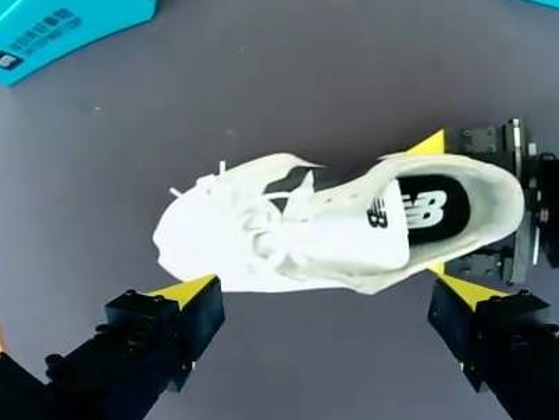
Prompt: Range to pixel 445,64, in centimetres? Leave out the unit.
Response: 23.2

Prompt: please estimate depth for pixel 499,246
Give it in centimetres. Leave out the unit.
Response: 18.6

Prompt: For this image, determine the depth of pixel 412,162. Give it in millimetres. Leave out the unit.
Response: 174

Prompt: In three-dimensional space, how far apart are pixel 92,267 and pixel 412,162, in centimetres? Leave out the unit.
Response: 37.7

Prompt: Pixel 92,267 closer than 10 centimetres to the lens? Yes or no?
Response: No

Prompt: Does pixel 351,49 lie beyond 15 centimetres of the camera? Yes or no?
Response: Yes

